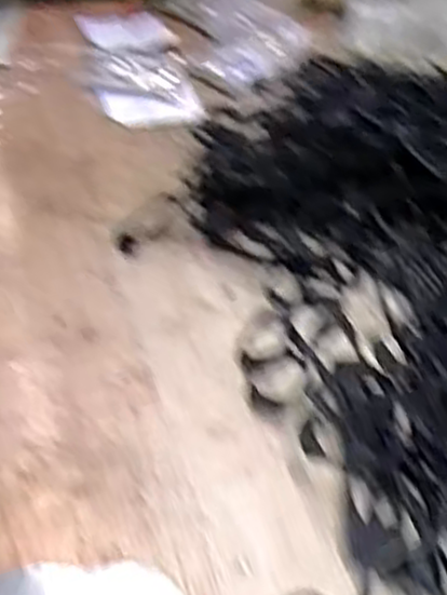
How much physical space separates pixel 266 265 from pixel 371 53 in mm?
490

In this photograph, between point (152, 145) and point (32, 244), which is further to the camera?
point (152, 145)

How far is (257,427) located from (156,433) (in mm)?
74

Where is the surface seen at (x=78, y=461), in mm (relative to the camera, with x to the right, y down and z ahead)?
(-96, 109, 584)

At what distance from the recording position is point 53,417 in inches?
24.31

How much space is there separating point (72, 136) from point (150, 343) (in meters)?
0.333

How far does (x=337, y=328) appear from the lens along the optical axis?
0.703 metres

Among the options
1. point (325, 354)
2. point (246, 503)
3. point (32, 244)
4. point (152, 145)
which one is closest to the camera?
point (246, 503)

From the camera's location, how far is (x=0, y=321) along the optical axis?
0.688 metres

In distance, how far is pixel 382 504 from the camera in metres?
0.559

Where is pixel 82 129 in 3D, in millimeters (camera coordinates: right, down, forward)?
(-155, -188, 932)

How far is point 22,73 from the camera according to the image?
1.014m

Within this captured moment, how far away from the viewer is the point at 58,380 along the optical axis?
0.646 m

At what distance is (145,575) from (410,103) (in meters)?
0.540

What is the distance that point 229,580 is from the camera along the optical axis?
527 mm

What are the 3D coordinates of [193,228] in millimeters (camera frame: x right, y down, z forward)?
(-27, -65, 783)

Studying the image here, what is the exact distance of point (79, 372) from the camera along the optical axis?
0.656 meters

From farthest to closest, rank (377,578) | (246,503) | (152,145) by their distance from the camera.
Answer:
(152,145) → (246,503) → (377,578)

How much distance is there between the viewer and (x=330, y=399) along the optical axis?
602 millimetres

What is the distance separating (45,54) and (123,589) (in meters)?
0.748

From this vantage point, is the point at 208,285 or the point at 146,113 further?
the point at 146,113

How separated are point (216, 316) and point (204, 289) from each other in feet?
0.099

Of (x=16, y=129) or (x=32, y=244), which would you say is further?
(x=16, y=129)
